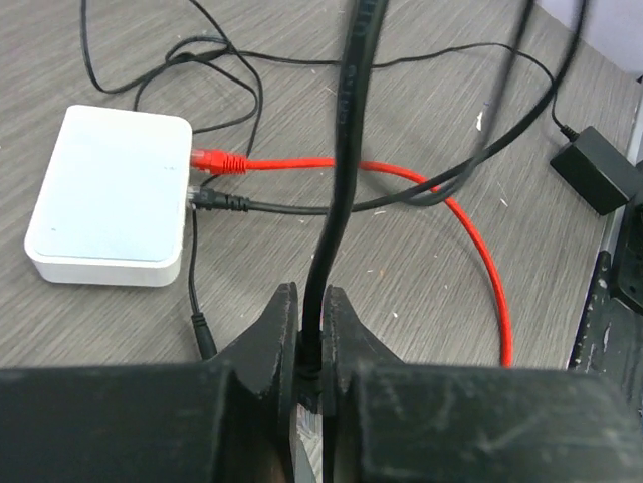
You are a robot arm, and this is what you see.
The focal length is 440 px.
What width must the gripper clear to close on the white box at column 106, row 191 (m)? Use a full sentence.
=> From the image, the width of the white box at column 106, row 191 is estimated at 0.071 metres.
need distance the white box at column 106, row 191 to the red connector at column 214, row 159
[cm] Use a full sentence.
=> The real-world distance between the white box at column 106, row 191 and the red connector at column 214, row 159 is approximately 6.7 centimetres.
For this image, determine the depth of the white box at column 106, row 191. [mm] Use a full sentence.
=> Along the camera's viewing axis, the white box at column 106, row 191 is 227 millimetres out.
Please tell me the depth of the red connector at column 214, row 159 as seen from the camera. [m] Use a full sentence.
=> Seen from the camera, the red connector at column 214, row 159 lies at a depth of 0.267 metres.
